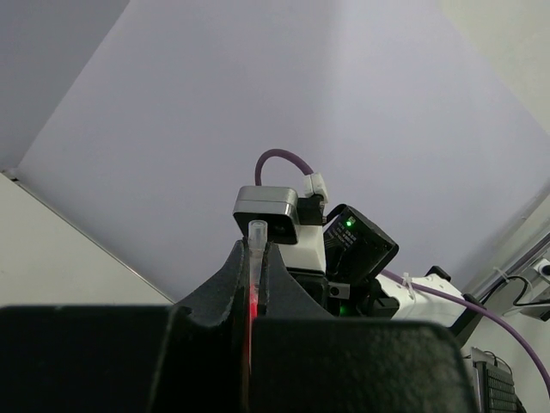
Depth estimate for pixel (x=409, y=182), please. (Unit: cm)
About 78.4 centimetres
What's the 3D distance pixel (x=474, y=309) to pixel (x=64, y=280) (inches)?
About 25.8 inches
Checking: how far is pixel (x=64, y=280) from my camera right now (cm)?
About 59.6 centimetres
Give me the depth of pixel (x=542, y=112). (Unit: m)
About 0.753 metres
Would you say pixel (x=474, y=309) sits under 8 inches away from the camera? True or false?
False
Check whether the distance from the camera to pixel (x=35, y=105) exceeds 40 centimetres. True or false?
True
